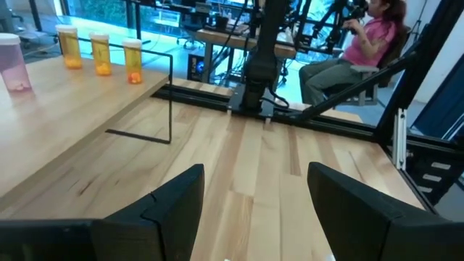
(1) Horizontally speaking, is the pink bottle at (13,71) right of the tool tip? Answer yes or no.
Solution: no
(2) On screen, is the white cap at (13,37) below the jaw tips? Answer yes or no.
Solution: No.
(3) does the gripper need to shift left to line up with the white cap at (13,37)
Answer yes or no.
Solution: yes
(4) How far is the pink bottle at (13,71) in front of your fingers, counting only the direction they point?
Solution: Estimated 18.0 cm.
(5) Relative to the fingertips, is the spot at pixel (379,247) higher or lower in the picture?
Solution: In the picture, the spot at pixel (379,247) appears lower than the fingertips.
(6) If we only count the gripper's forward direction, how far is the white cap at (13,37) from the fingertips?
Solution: Roughly 17.8 cm.
